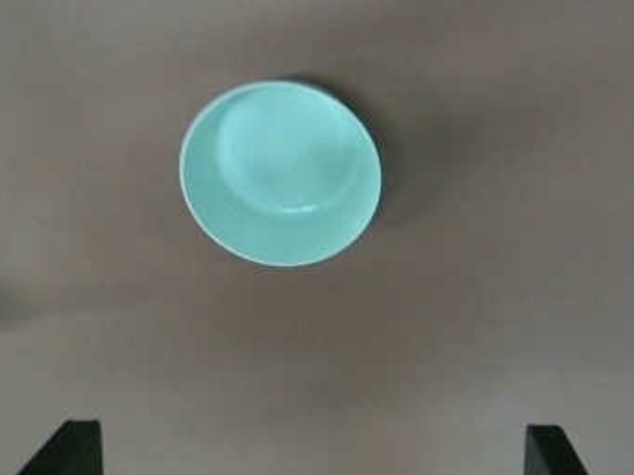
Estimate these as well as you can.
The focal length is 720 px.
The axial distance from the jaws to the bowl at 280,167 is 31cm.
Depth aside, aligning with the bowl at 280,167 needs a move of 4cm left and 3cm up.
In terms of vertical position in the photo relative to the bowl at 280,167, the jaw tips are further down.
